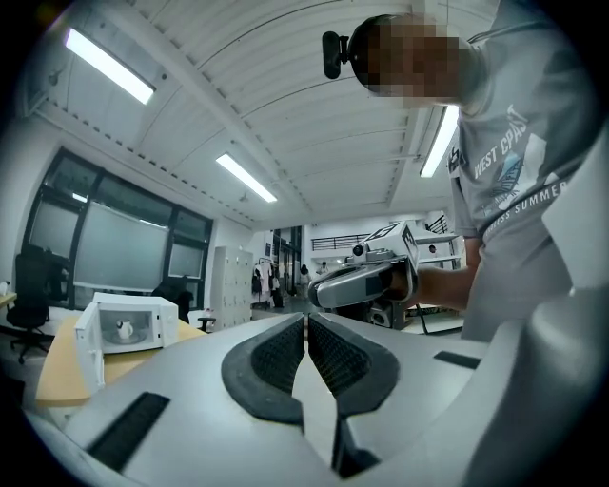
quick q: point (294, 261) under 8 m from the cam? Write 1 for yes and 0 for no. 1
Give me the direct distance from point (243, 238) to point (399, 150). 4.13 m
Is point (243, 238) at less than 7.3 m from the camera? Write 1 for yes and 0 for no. 1
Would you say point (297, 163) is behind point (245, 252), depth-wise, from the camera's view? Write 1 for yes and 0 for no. 0
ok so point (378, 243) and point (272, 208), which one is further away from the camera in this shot point (272, 208)
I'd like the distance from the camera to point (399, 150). 1.72 m
